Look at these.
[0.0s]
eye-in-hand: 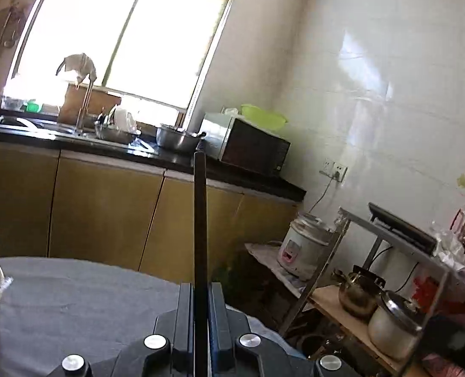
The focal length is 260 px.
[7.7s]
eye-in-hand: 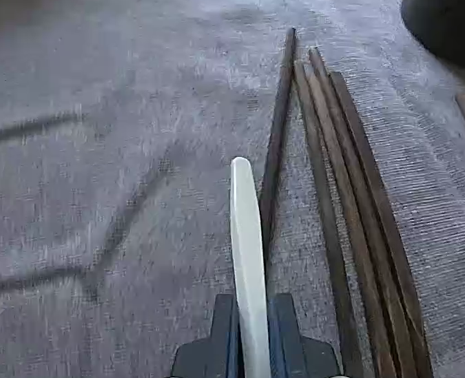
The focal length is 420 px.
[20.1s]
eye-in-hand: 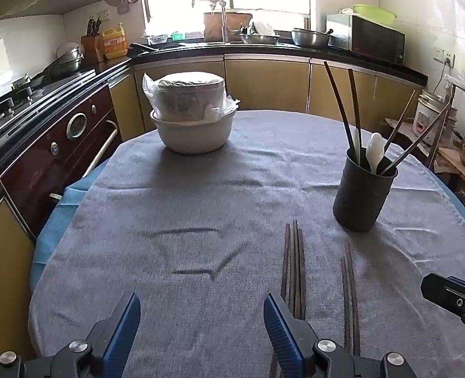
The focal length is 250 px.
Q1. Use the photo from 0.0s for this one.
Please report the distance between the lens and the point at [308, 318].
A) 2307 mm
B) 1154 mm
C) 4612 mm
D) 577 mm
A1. B) 1154 mm

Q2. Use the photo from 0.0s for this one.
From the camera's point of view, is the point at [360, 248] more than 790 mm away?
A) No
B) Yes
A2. B) Yes

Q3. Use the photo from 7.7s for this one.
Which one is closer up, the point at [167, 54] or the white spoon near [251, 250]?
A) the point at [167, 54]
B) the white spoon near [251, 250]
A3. B) the white spoon near [251, 250]

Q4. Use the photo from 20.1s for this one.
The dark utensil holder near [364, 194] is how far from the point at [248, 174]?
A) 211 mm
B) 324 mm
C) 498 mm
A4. A) 211 mm

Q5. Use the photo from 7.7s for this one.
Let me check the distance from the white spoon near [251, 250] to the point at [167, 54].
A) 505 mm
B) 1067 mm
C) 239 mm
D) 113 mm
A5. D) 113 mm

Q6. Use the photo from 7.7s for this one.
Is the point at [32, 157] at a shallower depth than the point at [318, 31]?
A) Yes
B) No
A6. A) Yes

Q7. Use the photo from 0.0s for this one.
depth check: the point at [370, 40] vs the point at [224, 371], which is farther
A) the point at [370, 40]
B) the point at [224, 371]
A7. A) the point at [370, 40]

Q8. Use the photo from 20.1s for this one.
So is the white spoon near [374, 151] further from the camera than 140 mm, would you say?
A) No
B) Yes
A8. B) Yes

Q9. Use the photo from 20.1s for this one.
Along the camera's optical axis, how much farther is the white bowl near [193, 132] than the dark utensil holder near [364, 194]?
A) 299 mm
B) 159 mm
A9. B) 159 mm

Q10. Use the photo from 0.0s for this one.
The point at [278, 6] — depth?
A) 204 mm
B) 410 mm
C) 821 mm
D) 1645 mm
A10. D) 1645 mm

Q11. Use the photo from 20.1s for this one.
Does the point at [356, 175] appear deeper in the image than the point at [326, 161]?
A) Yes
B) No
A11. B) No

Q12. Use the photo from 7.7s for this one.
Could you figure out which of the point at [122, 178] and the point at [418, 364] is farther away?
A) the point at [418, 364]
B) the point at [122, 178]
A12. B) the point at [122, 178]

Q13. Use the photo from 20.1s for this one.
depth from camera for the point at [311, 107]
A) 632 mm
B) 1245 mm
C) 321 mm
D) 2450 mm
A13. B) 1245 mm

